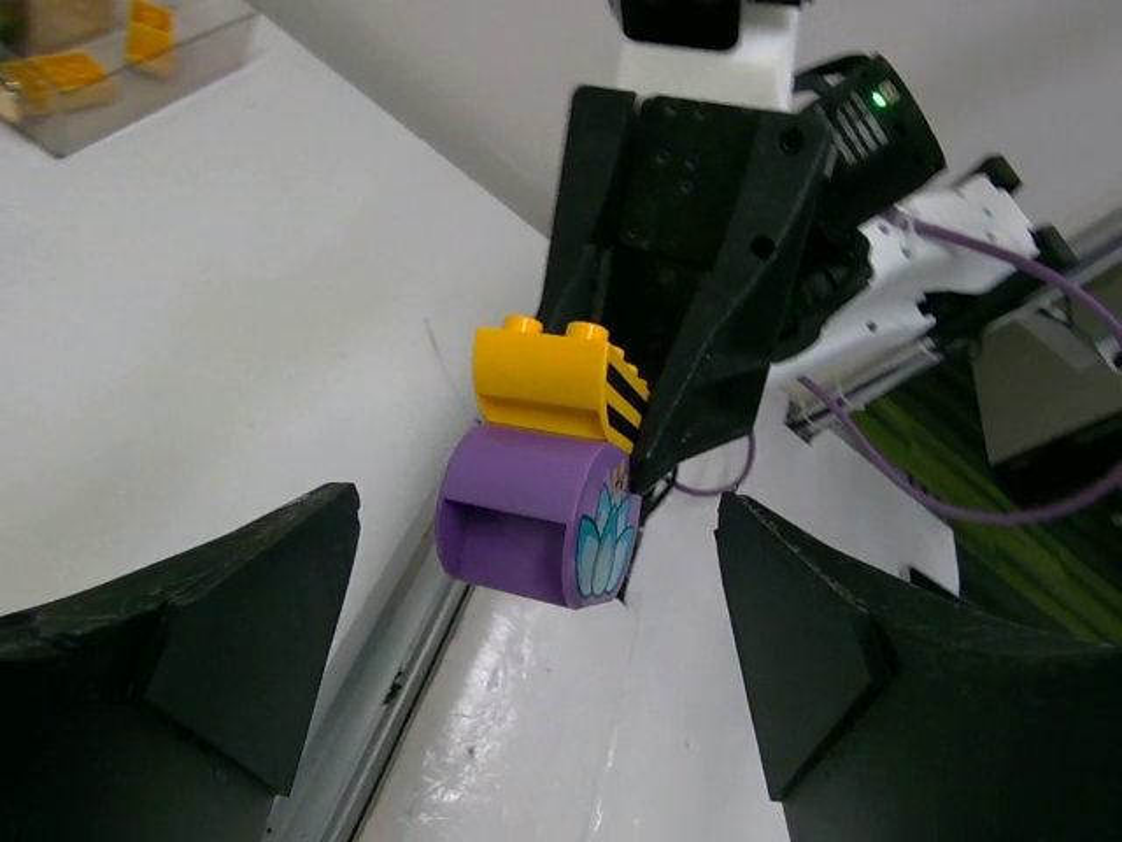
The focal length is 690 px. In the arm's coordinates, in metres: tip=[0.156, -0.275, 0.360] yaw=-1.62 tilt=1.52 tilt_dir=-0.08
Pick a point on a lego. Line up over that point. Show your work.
Lego: pixel (570, 385)
Where the gripper would land: (533, 504)
Error right in the image ≈ 0.000 m
Error up in the image ≈ 0.022 m
Image right, in the arm's axes = (cos(yaw), sin(yaw)) = (cos(-1.62), sin(-1.62)) = (-0.049, -0.999)
Image up, in the arm's axes = (-sin(yaw), cos(yaw)) = (0.999, -0.049)
Move = error right * image right + error up * image up = 0.000 * (-0.049, -0.999) + 0.022 * (0.999, -0.049) = (0.022, -0.001) m
New position = tip + move = (0.156, -0.275) + (0.022, -0.001) = (0.178, -0.276) m
Length of the move = sqrt(0.022^2 + (-0.001)^2) = 0.022 m
Already lined up (within 0.02 m)? 0.022 >= 0.02, so no
